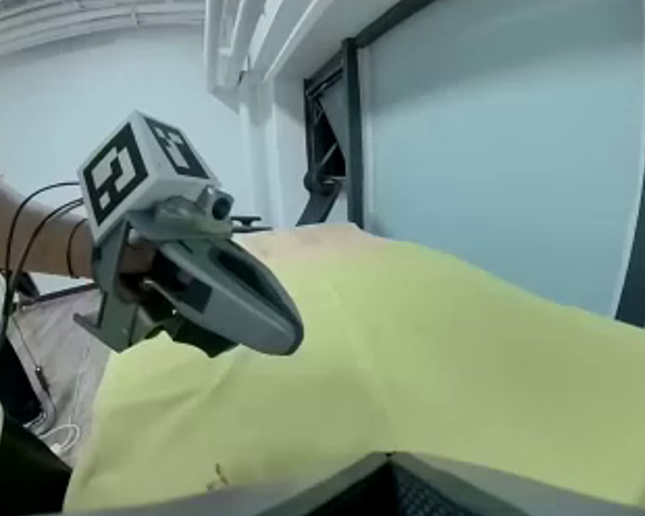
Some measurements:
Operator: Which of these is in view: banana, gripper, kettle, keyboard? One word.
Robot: Gripper
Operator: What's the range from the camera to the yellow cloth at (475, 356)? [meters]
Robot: around 0.34 m
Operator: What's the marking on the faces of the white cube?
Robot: Black-and-white square fiducial markers
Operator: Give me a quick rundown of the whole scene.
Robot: An arm reaches in from the left with a grey handheld gripper that has a marker cube on top, held over a surface covered in yellow cloth. Behind it are pale walls, a dark frame and white pipes near the ceiling. Cables and part of the floor show at the lower left.
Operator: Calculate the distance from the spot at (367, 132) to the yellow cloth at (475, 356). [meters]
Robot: around 1.49 m
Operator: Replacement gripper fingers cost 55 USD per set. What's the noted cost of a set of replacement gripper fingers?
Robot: 55 USD per set
